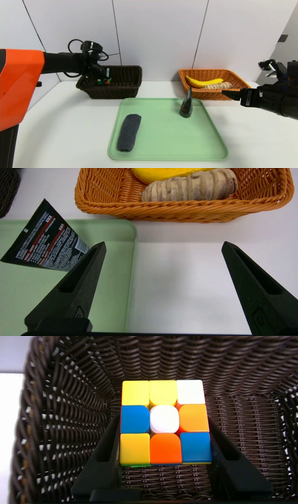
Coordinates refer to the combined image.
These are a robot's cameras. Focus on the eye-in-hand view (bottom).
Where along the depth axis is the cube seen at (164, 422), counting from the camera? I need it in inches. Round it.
4
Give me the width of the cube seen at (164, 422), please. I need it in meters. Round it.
0.02
